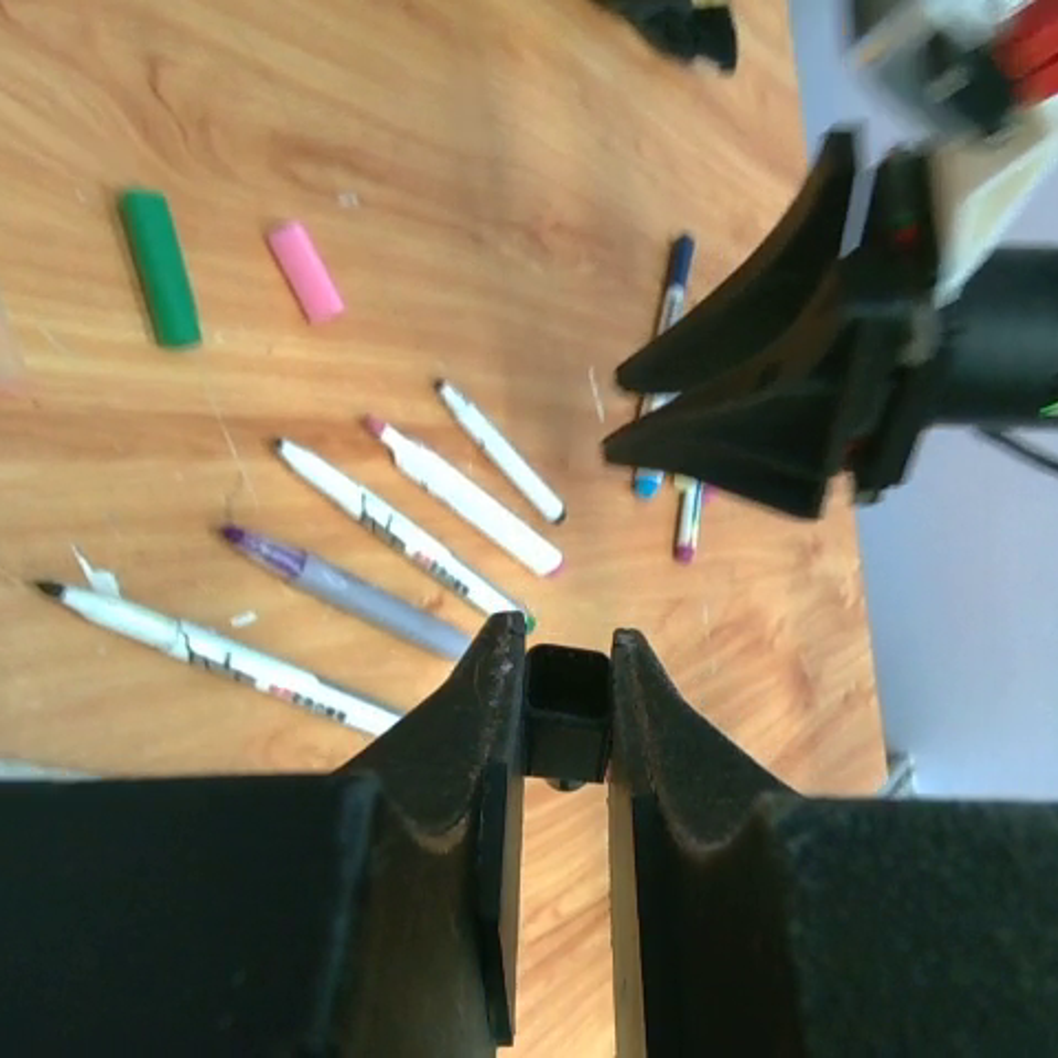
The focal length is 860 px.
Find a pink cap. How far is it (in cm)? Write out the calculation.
Position in the image: (292, 247)
Endpoints: (282, 225), (328, 317)
Size in the image = √((328 - 282)² + (317 - 225)²) = 103 px
True size ≈ 3.1 cm
Depth = focal length · true size / size in the image = 860 · 3.1 / 103 = 25.9 cm
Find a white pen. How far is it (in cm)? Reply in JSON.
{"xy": [419, 463], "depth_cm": 30.5}
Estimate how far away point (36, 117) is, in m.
0.22
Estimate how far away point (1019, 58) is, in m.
0.18
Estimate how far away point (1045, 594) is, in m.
0.71
